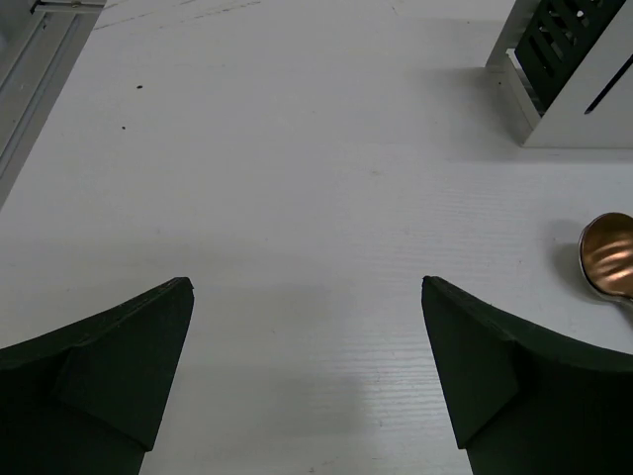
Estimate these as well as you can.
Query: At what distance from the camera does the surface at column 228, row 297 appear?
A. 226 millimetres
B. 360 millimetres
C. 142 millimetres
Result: A.
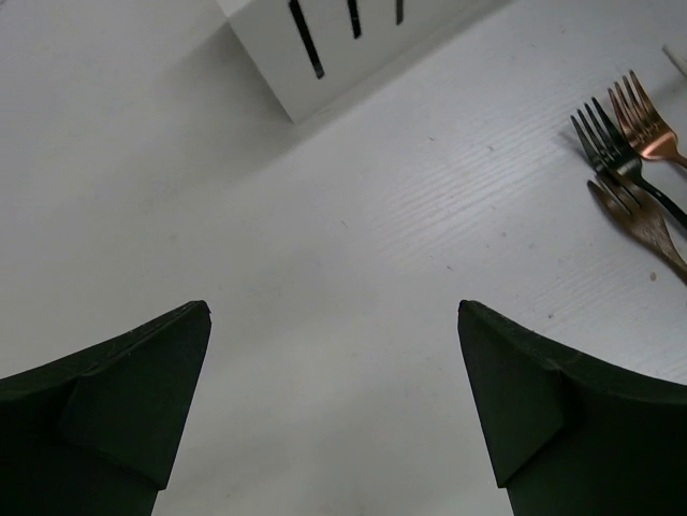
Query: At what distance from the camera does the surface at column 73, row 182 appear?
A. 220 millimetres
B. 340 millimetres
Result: B.
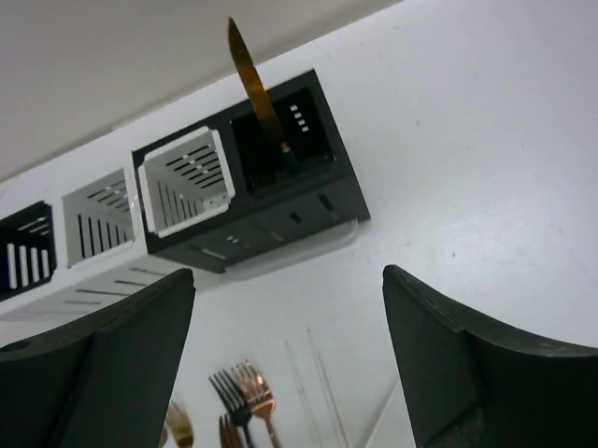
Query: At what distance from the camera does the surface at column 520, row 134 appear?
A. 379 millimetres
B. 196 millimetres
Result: A.
